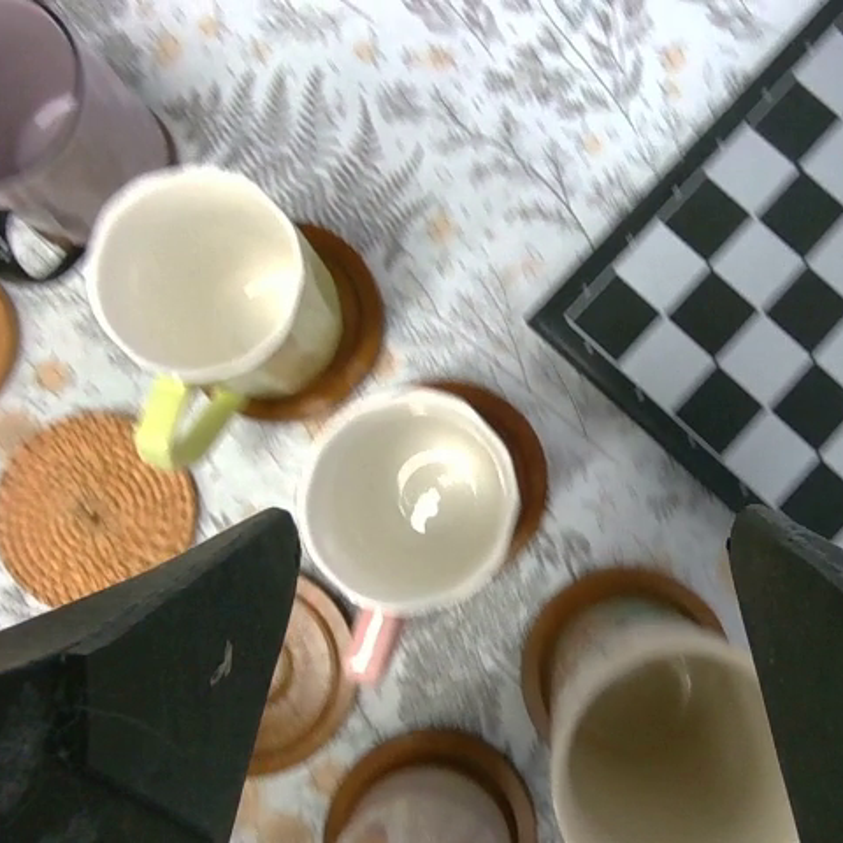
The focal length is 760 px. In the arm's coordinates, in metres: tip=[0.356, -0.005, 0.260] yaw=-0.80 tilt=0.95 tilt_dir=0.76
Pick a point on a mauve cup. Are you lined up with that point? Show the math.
Mauve cup: at (16, 122)
Where the gripper would land, going straight down: (514, 506)
Offset right in the image ≈ -0.257 m
Offset up in the image ≈ 0.198 m
Image right, in the arm's axes = (cos(yaw), sin(yaw)) = (cos(-0.80), sin(-0.80)) = (0.697, -0.717)
Image up, in the arm's axes = (-sin(yaw), cos(yaw)) = (0.717, 0.697)
Move = offset right * image right + offset up * image up = -0.257 * (0.697, -0.717) + 0.198 * (0.717, 0.697) = (-0.037, 0.322) m
New position = tip + move = (0.356, -0.005) + (-0.037, 0.322) = (0.319, 0.317) m
Length of the move = sqrt((-0.037)^2 + 0.322^2) = 0.324 m
Lined up (within 0.02 m)? 0.324 >= 0.02, so no
